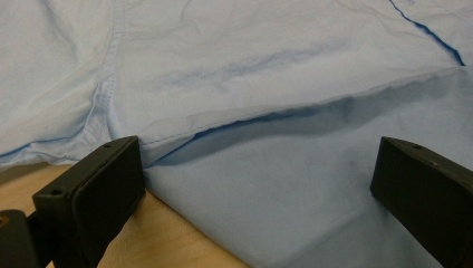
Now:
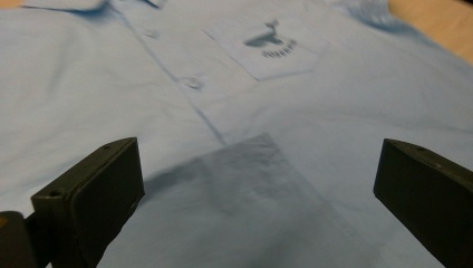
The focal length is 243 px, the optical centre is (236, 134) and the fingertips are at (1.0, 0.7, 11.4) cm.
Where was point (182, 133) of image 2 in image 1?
[402, 46]
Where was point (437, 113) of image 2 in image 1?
out of view
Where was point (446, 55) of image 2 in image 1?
out of view
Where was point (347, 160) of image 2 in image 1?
out of view
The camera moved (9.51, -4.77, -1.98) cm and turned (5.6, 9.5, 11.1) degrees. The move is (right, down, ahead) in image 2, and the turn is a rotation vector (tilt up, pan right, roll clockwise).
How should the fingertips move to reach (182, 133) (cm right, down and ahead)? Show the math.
Match in image 1: (402, 46)
Lens distortion: small
Without the rotation = (402, 46) rotated by (-5.6, -9.5, -11.1) degrees = (330, 55)
Disparity in x = 330 − 182 = 148 px
Pixels from centre = 330 − 236 = 94 px
Depth = (focal length × move right − pixels from centre × move ahead) / disparity = (243 × 9.51 − 94 × (-1.98)) / 148 = (2310.93 − (-186.12)) / 148 = 2497.05 / 148 = 16.9 cm
Right of the camera = (x − centre x) × depth / focal length = (182 − 236) × 16.9 / 243 = -3.8 cm
Down from the camera = (y − centre y) × depth / focal length = (133 − 134) × 16.9 / 243 = -0.1 cm
From the fingertips = (right, down, depth) − fingertips = (-3.8, -0.1, 16.9) − (1.0, 0.7, 11.4) = (-4.8, -0.8, 5.5) cm
Would closing now pinch that exact spot? no
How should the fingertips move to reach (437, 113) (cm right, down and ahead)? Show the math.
Match in image 1: out of view, so can't triangulate
Depth ≈ 19.0 cm
Right of the camera ≈ 15.9 cm
Down from the camera ≈ -1.7 cm
From the fingertips = (right, down, depth) − fingertips = (15.9, -1.7, 19.0) − (1.0, 0.7, 11.4) = (14.9, -2.4, 7.6) cm
Would closing now pinch that exact spot? no
